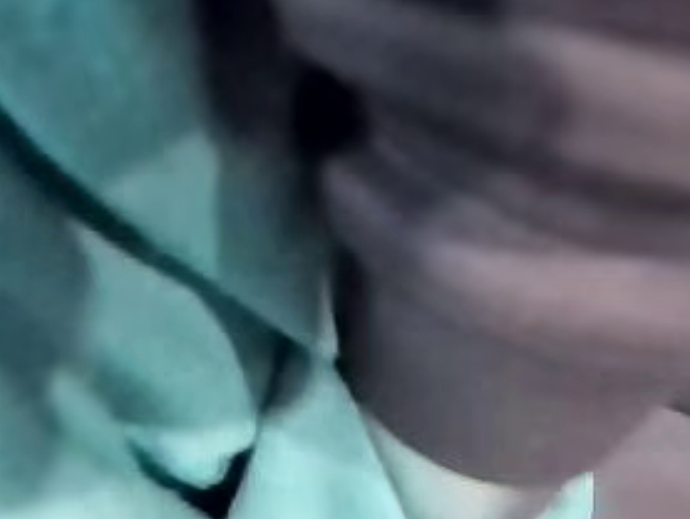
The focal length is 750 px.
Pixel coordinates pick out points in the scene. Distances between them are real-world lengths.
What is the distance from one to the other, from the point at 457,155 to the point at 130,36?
30 millimetres

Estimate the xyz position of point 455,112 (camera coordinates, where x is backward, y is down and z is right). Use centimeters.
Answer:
(-6.5, -1.2, 0.9)

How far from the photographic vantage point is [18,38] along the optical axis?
61mm

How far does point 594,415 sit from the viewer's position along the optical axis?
8.3 centimetres

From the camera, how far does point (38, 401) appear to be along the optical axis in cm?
6.9

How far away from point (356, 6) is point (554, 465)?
2.08 inches

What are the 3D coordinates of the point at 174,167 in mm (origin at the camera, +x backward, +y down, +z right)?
(-69, -9, -16)

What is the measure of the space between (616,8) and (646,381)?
0.039 m

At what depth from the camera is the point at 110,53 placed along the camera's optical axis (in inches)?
2.49

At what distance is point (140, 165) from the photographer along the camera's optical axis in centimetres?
6.8

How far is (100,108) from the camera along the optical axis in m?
0.065

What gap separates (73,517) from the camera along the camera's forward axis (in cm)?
7.0

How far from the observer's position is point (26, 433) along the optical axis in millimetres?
69

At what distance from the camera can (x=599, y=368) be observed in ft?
0.256

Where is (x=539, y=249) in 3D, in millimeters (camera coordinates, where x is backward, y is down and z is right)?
(-72, -1, 18)

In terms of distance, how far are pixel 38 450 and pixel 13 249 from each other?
0.065 feet
